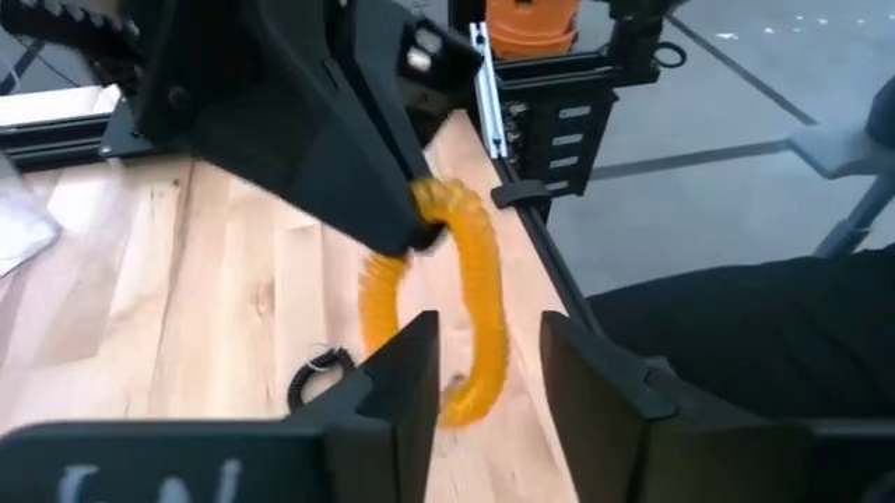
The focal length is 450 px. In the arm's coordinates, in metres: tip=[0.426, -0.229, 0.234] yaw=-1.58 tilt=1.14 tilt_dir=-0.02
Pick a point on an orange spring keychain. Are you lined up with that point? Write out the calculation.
Orange spring keychain: pixel (449, 203)
Spot straight below the gripper: below the picture
Gap right in the picture ≈ -0.011 m
Gap up in the picture ≈ 0.018 m
Picture right, in the arm's axes = (cos(yaw), sin(yaw)) = (cos(-1.58), sin(-1.58)) = (-0.009, -1.000)
Picture up, in the arm's axes = (-sin(yaw), cos(yaw)) = (1.000, -0.009)
Move = gap right * picture right + gap up * picture up = -0.011 * (-0.009, -1.000) + 0.018 * (1.000, -0.009) = (0.018, 0.011) m
Goal = tip + move = (0.426, -0.229) + (0.018, 0.011) = (0.444, -0.218) m
Length of the move = sqrt(0.018^2 + 0.011^2) = 0.021 m
Lined up (within 0.02 m)? 0.021 >= 0.02, so no
